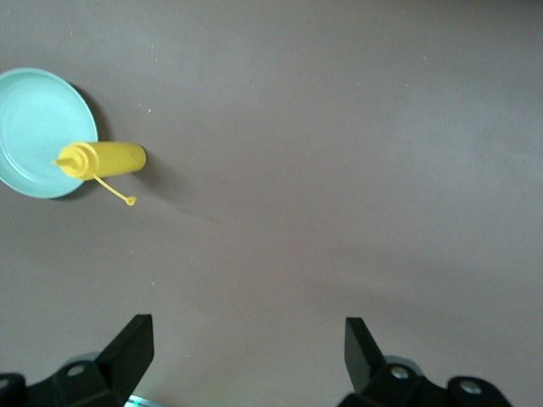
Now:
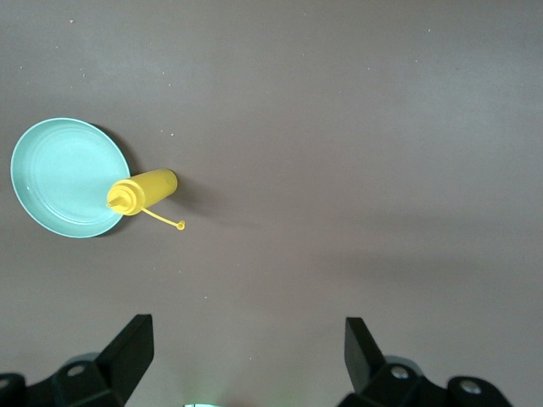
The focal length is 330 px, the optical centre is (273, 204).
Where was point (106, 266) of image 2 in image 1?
[57, 232]
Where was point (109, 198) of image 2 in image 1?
[59, 157]
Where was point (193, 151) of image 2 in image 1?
[167, 131]
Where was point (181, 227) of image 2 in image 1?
[131, 203]
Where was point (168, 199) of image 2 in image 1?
[133, 175]
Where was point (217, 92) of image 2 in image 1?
[202, 77]
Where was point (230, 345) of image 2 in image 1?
[168, 338]
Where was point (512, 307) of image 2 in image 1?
[461, 354]
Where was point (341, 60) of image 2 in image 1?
[332, 70]
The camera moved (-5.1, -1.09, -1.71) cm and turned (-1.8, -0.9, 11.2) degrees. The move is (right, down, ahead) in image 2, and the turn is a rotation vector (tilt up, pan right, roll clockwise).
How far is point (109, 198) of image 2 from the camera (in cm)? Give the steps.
Same point in image 1: (59, 157)
Lens distortion: small
Corrected for the turn = (59, 157) rotated by (1.8, 0.9, -11.2) degrees = (60, 189)
Shift in x = 60 - 109 = -49 px
Pixels from centre = 60 - 273 = -213 px
Depth = (focal length × move right - pixels from centre × move ahead) / shift = (330 × (-5.1) - (-213) × (-1.71)) / (-49) = (-1683 - 364.23) / (-49) = -2047.23 / (-49) = 41.8 cm
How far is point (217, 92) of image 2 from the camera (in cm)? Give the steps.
Same point in image 1: (202, 77)
Lens distortion: small
Corrected for the turn = (202, 77) rotated by (1.8, 0.9, -11.2) degrees = (182, 81)
Shift in x = 182 - 217 = -35 px
Pixels from centre = 182 - 273 = -91 px
Depth = (focal length × move right - pixels from centre × move ahead) / shift = (330 × (-5.1) - (-91) × (-1.71)) / (-35) = (-1683 - 155.61) / (-35) = -1838.61 / (-35) = 52.5 cm
